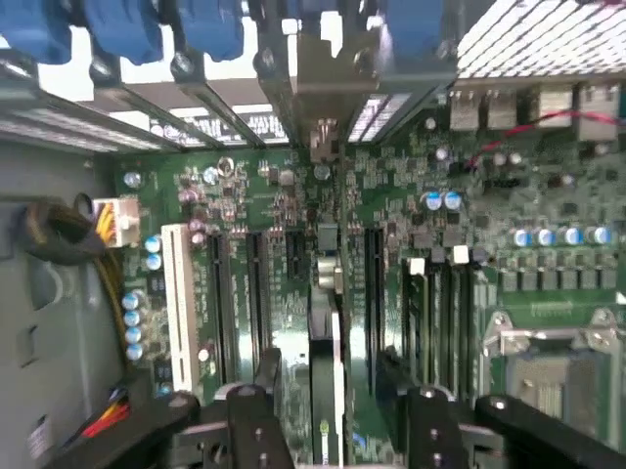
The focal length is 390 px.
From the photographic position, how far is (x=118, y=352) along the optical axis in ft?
0.693

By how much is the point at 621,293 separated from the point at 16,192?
0.289 metres

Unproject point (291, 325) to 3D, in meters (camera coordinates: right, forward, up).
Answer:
(-0.011, 0.208, -0.047)

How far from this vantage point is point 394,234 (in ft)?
0.664

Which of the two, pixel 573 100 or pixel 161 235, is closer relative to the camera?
pixel 573 100

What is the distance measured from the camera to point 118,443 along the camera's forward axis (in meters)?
0.082

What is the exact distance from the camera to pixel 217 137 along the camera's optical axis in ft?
0.558

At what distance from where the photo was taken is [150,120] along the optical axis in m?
0.132

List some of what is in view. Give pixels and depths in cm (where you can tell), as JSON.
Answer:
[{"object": "gpu", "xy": [329, 321]}, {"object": "green motherboard", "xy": [292, 214], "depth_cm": 20.3}]

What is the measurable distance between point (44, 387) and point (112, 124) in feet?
0.371

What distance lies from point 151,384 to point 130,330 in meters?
0.032

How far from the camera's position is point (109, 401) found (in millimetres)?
191

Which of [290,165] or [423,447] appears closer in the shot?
[423,447]

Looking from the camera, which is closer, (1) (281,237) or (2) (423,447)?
(2) (423,447)

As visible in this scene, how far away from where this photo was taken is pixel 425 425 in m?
0.091

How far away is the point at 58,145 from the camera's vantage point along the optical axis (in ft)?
0.528

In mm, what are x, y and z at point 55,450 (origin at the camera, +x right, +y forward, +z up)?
(-110, 163, -91)

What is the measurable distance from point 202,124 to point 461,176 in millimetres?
130
